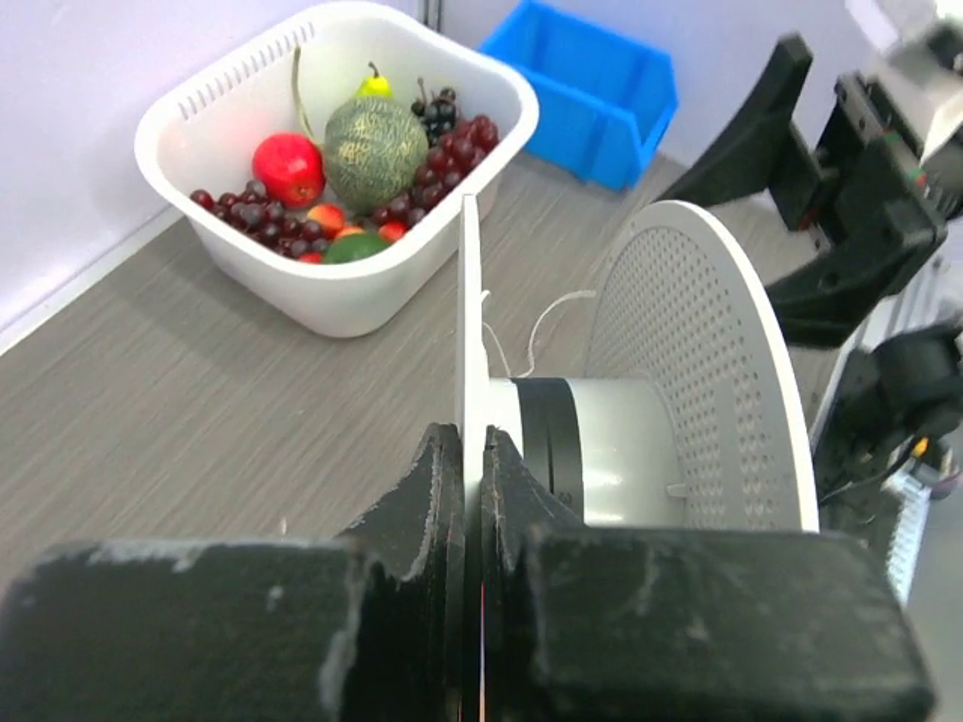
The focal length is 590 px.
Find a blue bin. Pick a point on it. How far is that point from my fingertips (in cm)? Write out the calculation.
Where the fingertips would meet: pixel (469, 436), depth ≈ 14.9 cm
Blue bin: pixel (604, 86), depth ≈ 79.2 cm
Forward = object depth - fingertip depth = 79.2 - 14.9 = 64.3 cm
Right of the fingertips ≈ 16.7 cm
Down from the fingertips ≈ -39.3 cm
Total distance = √(forward² + right² + down²) = √(64.3² + 16.7² + (-39.3)²) = 77.2 cm
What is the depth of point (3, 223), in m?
0.531
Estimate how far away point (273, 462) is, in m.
0.537
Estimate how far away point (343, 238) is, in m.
0.535
